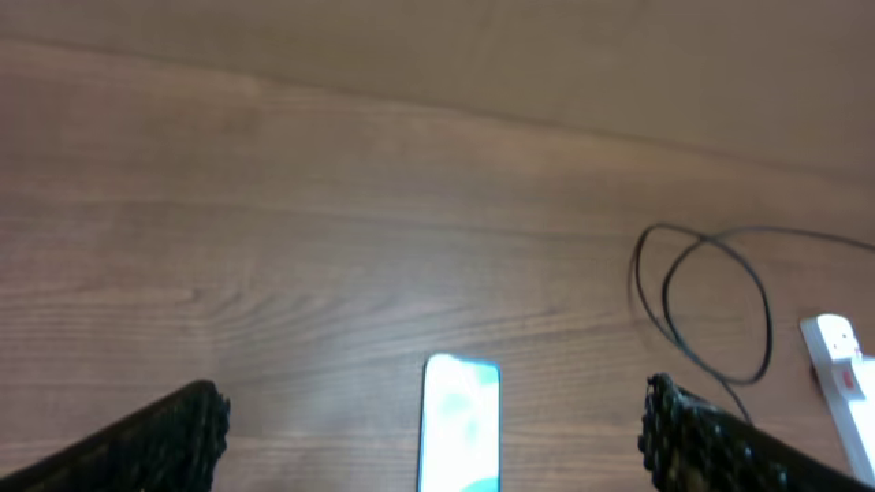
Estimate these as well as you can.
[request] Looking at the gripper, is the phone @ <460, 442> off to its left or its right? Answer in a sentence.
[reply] The lateral correction needed for the phone @ <460, 442> is to the right.
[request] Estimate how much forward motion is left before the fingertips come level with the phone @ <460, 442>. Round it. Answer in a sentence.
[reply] Moving straight along its axis, the tool tip reaches the level of the phone @ <460, 442> after 21 cm.
